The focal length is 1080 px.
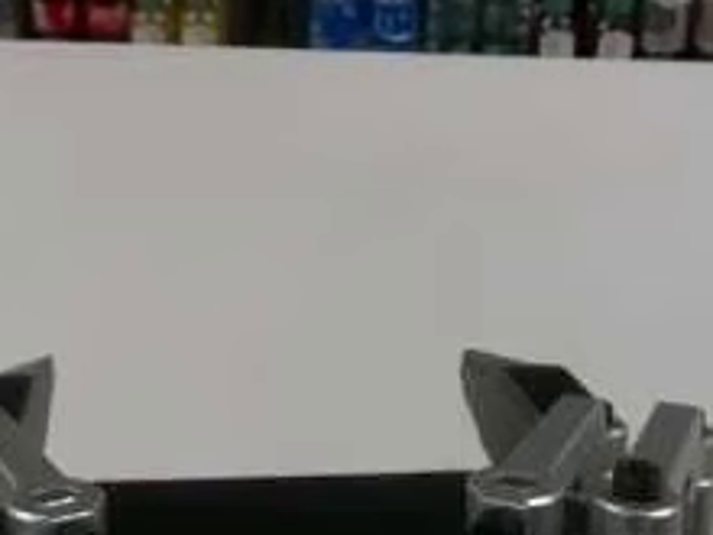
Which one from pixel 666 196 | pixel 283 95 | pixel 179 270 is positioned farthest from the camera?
pixel 283 95

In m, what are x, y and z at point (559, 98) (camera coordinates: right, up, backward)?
(0.108, 0.091, -0.583)

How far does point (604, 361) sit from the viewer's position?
403 millimetres

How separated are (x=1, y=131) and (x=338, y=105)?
17.8 centimetres

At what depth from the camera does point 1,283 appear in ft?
1.433

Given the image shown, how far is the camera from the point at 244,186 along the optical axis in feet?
1.645

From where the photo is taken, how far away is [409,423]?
0.374 metres

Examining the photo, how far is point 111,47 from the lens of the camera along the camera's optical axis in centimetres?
63.3

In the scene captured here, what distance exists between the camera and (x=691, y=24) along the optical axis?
1.476 meters

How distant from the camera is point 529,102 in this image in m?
0.579

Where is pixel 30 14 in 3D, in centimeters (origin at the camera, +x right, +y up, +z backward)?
(-47.1, 36.5, -150.9)

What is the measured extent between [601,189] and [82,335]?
24.7cm

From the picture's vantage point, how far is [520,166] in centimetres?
52.2

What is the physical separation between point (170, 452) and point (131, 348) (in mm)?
58

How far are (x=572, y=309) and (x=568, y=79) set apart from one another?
0.707 feet

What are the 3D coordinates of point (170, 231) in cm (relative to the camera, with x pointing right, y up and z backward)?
(-8.3, 1.6, -46.9)

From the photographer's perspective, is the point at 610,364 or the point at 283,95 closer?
the point at 610,364

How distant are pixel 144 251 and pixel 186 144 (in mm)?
98

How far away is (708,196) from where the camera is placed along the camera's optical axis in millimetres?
501

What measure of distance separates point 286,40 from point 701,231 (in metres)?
1.035

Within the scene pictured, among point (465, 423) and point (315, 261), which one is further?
point (315, 261)

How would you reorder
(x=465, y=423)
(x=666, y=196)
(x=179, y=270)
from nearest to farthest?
(x=465, y=423), (x=179, y=270), (x=666, y=196)

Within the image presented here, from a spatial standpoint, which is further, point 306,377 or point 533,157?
point 533,157
